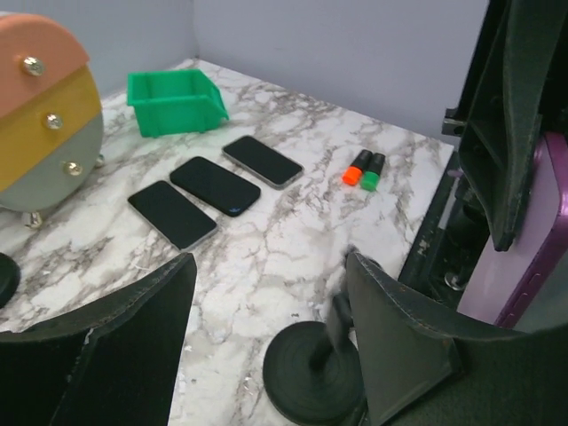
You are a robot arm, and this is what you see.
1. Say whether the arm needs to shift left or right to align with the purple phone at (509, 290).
right
